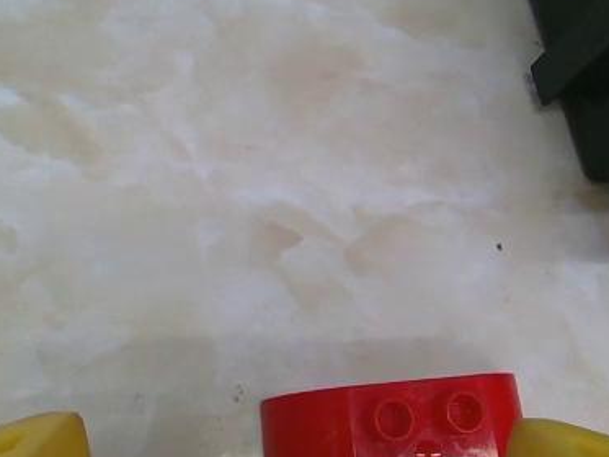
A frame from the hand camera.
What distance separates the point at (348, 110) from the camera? 18.3 cm
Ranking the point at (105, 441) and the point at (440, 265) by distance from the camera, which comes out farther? the point at (440, 265)
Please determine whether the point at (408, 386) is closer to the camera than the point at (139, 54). yes
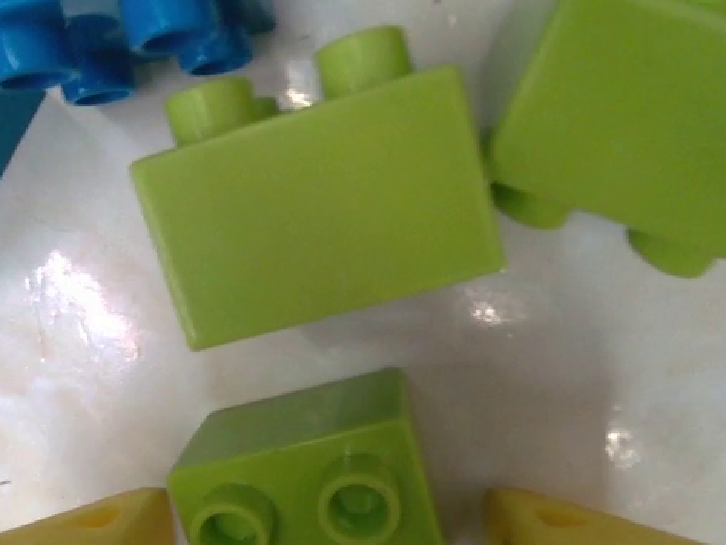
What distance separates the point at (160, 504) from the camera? 8.4 cm
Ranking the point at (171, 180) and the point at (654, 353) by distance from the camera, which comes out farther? the point at (654, 353)
